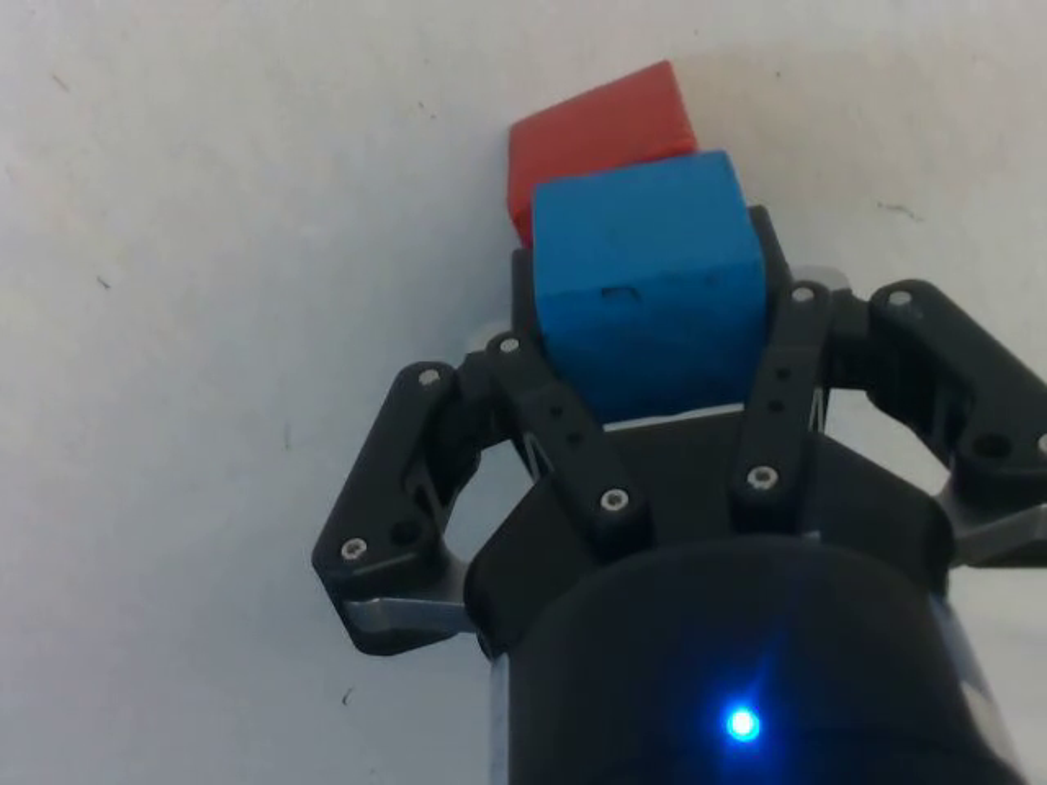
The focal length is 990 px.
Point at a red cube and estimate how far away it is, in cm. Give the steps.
Pixel: (597, 131)
Edge pixels: (508, 193), (681, 94)
Apparent size = √((681 − 508)² + (193 − 94)²) = 199 px
Actual size ≈ 5.3 cm
Distance from the camera = focal length × actual size / apparent size = 990 × 5.3 / 199 = 26.4 cm
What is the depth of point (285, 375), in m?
0.36
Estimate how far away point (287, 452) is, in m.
0.38
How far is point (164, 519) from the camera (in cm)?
40.7
